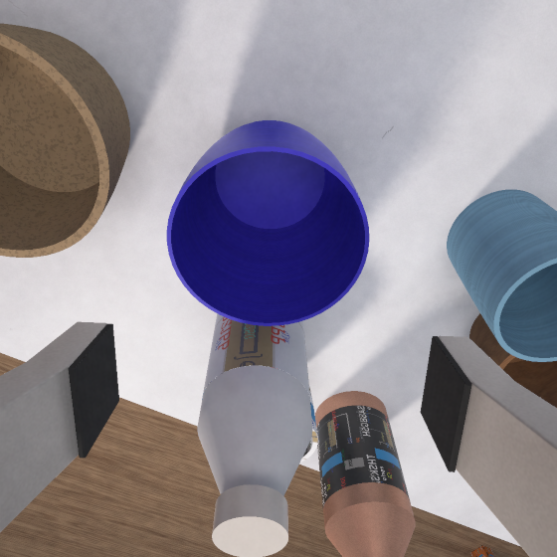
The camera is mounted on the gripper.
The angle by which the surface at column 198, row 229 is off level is 83 deg.
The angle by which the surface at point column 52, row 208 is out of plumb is 8 deg.
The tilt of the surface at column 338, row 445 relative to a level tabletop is 90 deg.
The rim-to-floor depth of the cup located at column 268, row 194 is 3 in.
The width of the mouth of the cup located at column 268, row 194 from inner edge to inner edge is 3 in.
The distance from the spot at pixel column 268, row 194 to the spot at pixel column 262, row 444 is 6 in.
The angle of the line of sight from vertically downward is 33 deg.
